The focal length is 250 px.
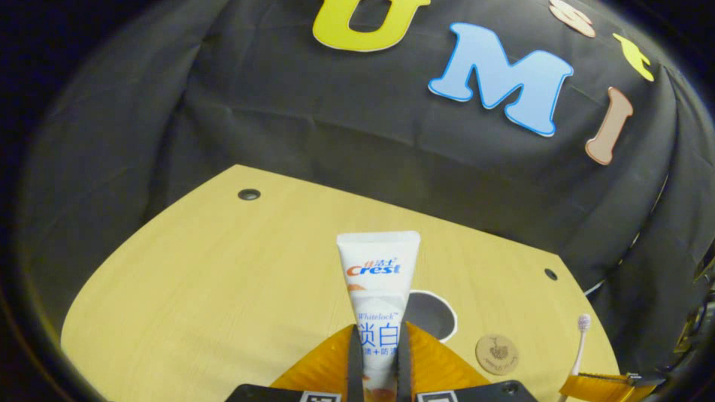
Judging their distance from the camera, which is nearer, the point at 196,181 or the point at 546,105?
the point at 546,105

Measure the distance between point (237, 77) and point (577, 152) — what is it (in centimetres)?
110.4

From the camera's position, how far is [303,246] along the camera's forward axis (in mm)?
471

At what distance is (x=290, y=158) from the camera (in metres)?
0.736

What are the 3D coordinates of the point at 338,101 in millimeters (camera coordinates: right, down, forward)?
(-58, -324, 632)

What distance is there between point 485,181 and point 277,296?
2.134ft

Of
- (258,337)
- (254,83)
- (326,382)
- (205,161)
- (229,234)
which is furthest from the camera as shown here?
(205,161)

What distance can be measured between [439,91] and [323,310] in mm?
641

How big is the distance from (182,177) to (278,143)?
18.37 inches

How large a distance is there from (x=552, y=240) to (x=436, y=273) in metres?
0.601

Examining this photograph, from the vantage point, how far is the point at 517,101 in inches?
20.55

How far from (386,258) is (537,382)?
1.551ft

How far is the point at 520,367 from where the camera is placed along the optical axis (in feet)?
0.836

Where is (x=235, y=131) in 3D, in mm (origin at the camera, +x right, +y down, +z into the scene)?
(-411, -275, 712)

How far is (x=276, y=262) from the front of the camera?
409 mm

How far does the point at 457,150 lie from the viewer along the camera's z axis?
0.635 metres

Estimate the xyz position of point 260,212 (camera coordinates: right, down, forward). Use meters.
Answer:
(-0.235, 0.025, 0.550)

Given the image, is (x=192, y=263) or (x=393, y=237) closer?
(x=393, y=237)

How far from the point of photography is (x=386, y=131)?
649mm

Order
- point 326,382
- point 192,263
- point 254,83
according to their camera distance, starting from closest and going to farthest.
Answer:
point 326,382
point 192,263
point 254,83

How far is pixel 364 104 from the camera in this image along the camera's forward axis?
0.626 meters

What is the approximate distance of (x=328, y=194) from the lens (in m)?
0.716

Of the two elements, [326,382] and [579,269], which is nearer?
[326,382]
